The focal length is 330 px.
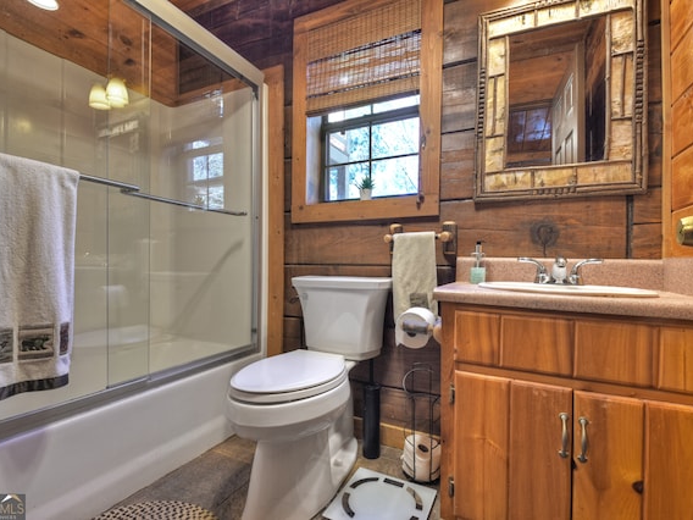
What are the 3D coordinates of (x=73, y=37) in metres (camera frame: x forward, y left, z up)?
(1.60, 1.36, 1.11)

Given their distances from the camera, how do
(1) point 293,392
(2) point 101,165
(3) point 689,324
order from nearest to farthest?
1. (3) point 689,324
2. (1) point 293,392
3. (2) point 101,165

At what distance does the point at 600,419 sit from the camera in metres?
0.81

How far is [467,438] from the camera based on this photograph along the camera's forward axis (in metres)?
0.95

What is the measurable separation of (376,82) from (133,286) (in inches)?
63.0

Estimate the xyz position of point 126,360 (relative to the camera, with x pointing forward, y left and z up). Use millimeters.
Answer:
(1353, 923, -421)

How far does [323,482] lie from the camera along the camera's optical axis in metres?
1.14

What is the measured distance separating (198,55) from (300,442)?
72.8 inches

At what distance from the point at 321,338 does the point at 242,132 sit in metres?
1.24

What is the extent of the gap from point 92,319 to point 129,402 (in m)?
0.58

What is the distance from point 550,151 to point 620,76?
1.04 feet

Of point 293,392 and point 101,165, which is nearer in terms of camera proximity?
point 293,392

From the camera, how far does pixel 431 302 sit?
136 centimetres

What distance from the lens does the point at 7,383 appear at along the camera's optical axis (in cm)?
85

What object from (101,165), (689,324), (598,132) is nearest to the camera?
(689,324)

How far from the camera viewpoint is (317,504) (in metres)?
1.10

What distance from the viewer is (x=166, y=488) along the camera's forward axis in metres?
1.20

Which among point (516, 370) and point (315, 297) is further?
point (315, 297)

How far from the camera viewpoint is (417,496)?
119 centimetres

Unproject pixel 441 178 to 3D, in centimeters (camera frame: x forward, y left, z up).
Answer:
(146, -41, 36)

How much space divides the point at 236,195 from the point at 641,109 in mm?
1804

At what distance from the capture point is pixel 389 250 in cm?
153
